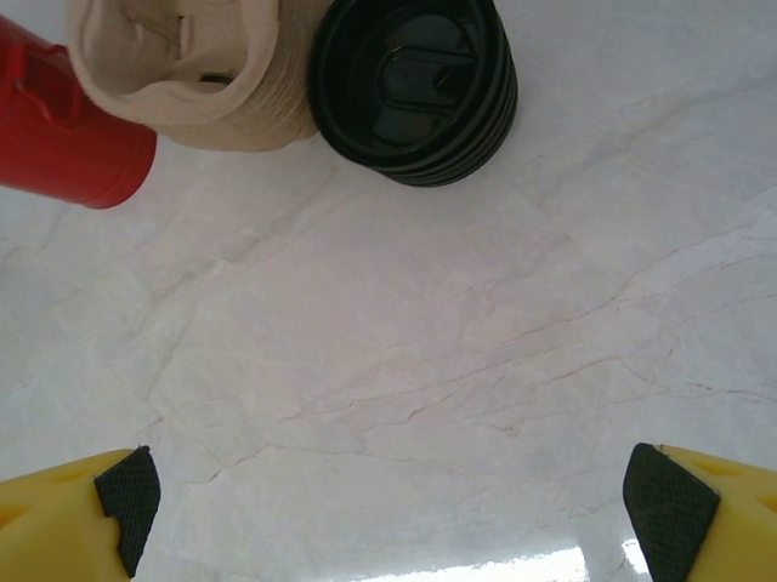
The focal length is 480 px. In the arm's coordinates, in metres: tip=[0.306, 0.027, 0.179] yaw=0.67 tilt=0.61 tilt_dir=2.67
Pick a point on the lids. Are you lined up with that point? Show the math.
Lids: pixel (413, 85)
Where the gripper would land if lowered vertically: (476, 383)
Offset right in the picture ≈ -0.018 m
Offset up in the picture ≈ 0.140 m
Picture right, in the arm's axes = (cos(yaw), sin(yaw)) = (cos(0.67), sin(0.67)) = (0.784, 0.621)
Picture up, in the arm's axes = (-sin(yaw), cos(yaw)) = (-0.621, 0.784)
Move = offset right × picture right + offset up × picture up = -0.018 × (0.784, 0.621) + 0.140 × (-0.621, 0.784) = (-0.101, 0.099) m
Goal = tip + move = (0.306, 0.027) + (-0.101, 0.099) = (0.205, 0.126) m
Distance to move = √((-0.101)² + 0.099²) = 0.141 m
Lined up (within 0.02 m)? 0.141 ≥ 0.02, so no
